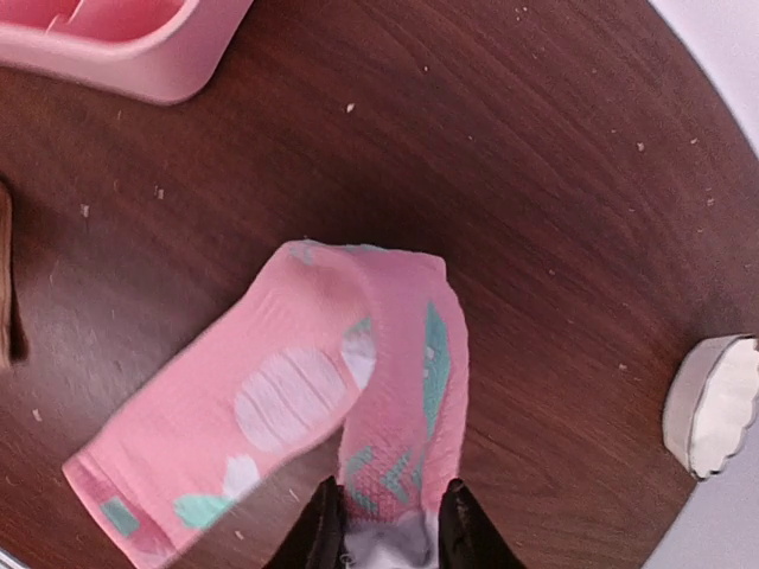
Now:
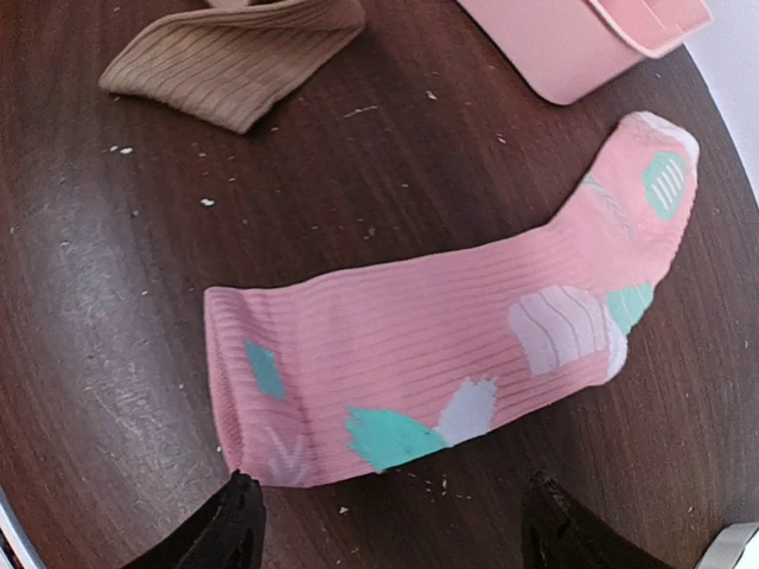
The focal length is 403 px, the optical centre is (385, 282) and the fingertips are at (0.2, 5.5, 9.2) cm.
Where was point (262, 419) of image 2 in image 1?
[133, 549]
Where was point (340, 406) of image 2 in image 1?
[167, 503]
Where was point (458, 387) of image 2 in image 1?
[225, 464]
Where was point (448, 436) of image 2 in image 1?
[232, 494]
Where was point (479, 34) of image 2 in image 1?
[90, 92]
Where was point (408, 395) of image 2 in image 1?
[197, 481]
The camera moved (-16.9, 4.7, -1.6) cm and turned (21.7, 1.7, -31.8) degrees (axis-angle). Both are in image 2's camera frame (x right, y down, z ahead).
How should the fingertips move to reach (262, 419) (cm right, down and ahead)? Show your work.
Same point in image 1: (133, 549)
Lens distortion: too large to triangulate
Depth by eye ≈ 11.1 cm
Right of the camera ≈ -3.6 cm
Down from the camera ≈ 4.1 cm
Offset = (right, down, depth) - fingertips = (-3.6, 4.1, 11.1) - (0.2, 5.5, 9.2) = (-3.8, -1.4, 1.9) cm
Is that point where the fingertips would close? no
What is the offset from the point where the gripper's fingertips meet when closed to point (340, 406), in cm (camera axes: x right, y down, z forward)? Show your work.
Same point in image 1: (167, 503)
Lens distortion: too large to triangulate
Depth by eye ≈ 14.0 cm
Right of the camera ≈ -1.6 cm
Down from the camera ≈ 4.5 cm
Offset = (right, down, depth) - fingertips = (-1.6, 4.5, 14.0) - (0.2, 5.5, 9.2) = (-1.8, -1.0, 4.8) cm
Is that point where the fingertips would close? no
